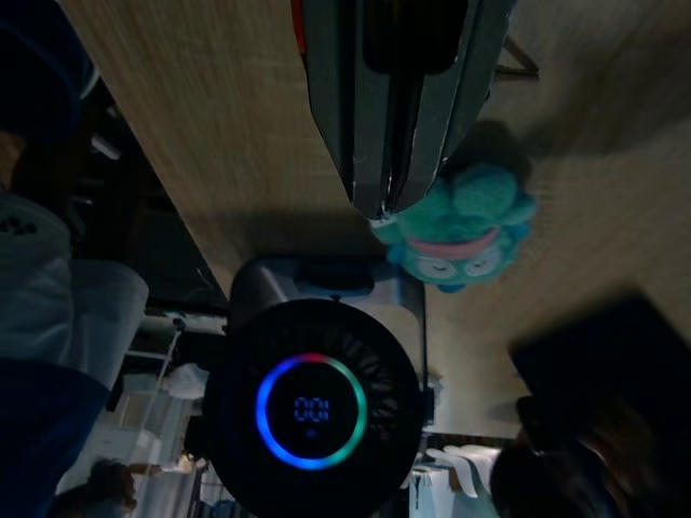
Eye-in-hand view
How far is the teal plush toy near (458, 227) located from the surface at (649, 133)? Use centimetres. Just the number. 12.5
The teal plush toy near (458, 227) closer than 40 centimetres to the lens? Yep
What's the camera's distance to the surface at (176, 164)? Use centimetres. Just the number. 31.9
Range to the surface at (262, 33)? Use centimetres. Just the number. 22.8
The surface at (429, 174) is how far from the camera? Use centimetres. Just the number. 8.8
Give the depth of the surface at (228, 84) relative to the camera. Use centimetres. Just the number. 25.4
